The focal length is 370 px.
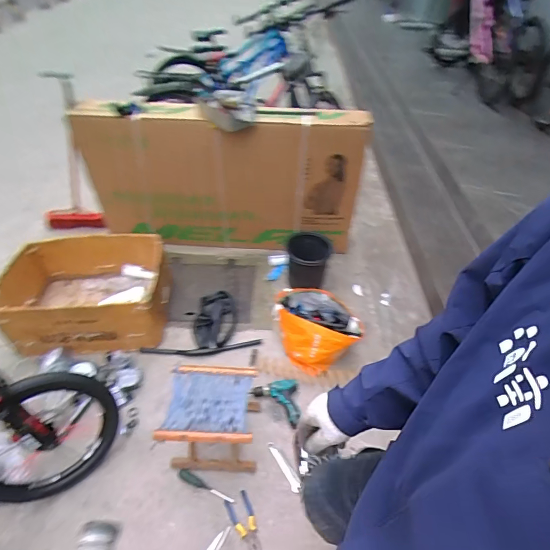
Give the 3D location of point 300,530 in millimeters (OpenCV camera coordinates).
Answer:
(81, 813, 1168)

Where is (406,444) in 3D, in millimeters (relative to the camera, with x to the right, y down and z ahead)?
(137, 177, 384)

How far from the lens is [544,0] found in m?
1.997

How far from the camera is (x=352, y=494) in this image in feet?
2.156

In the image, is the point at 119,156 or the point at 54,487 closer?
the point at 54,487

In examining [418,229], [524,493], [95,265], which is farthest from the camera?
[418,229]

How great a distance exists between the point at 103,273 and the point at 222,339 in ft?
2.289

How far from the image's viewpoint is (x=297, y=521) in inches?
46.50

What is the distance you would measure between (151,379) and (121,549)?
0.546 meters

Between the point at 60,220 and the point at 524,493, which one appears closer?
the point at 524,493

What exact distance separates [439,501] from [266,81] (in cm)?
218.7

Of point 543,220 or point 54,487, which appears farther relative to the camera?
point 54,487

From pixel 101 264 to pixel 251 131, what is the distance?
37.24 inches

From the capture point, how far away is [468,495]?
0.254 meters

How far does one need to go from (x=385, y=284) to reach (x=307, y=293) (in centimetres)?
54.1

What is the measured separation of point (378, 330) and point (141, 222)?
1.409m

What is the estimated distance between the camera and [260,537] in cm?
115.3

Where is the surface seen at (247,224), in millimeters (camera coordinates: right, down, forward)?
(-152, -278, 2024)

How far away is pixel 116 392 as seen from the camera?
141.4 cm

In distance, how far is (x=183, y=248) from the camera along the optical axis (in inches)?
79.60

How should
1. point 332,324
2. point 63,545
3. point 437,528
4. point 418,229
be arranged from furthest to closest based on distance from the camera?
point 418,229, point 332,324, point 63,545, point 437,528

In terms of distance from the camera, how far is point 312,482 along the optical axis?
751 mm

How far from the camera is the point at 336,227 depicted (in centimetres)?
198.5
